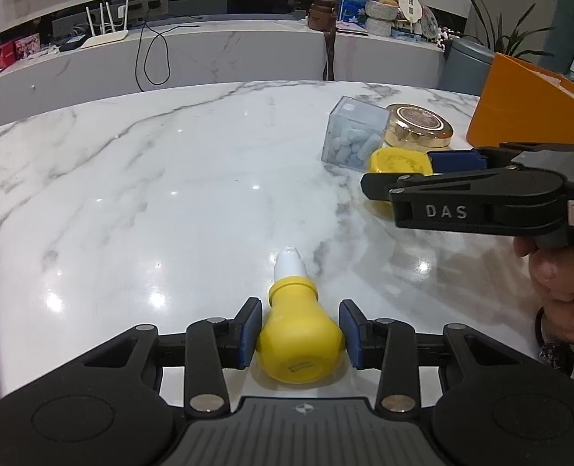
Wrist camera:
depth to the surface at [418, 264]	7.9 inches
the yellow bulb-shaped bottle seen at [300, 343] z-depth	4.6 inches
larger camera distance the tape measure seen at [397, 161] or the surface at [473, 74]	the surface at [473, 74]
farther object (the surface at [53, 338] | the marble table seen at [171, 183])	the marble table seen at [171, 183]
3D dist the tape measure seen at [397, 161] to the surface at [381, 36]	51.8 inches
distance camera to the surface at [481, 435]	1.8 inches
